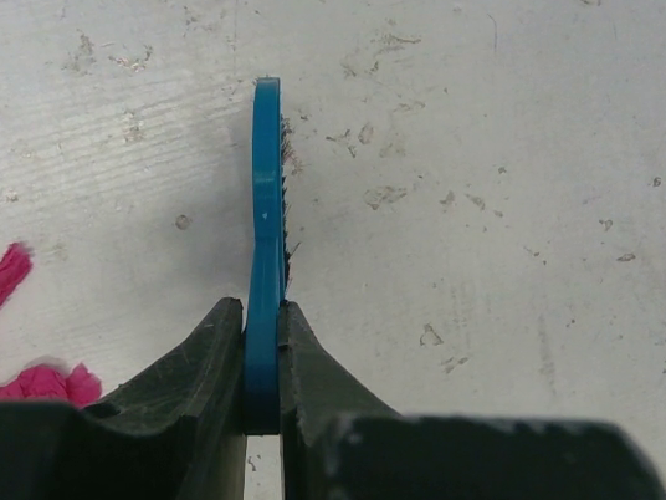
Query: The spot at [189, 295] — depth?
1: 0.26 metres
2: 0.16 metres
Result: 1: 0.26 metres
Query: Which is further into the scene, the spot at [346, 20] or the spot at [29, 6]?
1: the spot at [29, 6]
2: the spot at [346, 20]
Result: 2: the spot at [346, 20]
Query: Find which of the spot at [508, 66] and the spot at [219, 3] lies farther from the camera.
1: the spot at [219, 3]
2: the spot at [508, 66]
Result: 2: the spot at [508, 66]
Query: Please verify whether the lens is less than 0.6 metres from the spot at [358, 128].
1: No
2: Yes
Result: 2: Yes
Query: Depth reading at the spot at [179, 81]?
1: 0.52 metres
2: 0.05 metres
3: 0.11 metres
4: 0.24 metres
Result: 4: 0.24 metres
